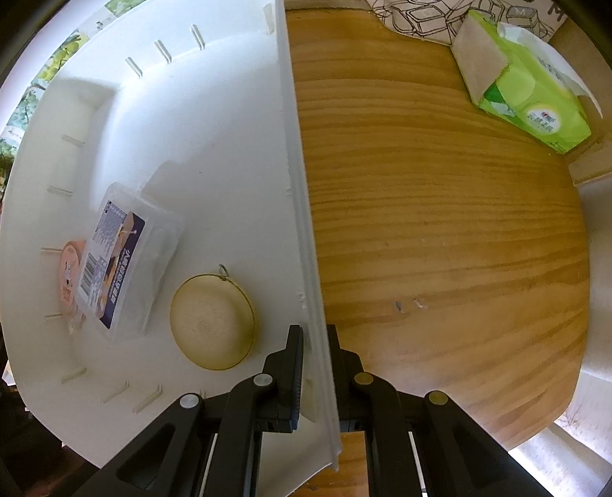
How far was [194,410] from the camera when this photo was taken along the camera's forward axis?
5.8cm

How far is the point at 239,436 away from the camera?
4.8 centimetres

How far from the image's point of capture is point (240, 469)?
0.123 ft

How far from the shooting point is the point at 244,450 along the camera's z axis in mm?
44

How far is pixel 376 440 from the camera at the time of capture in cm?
4.8
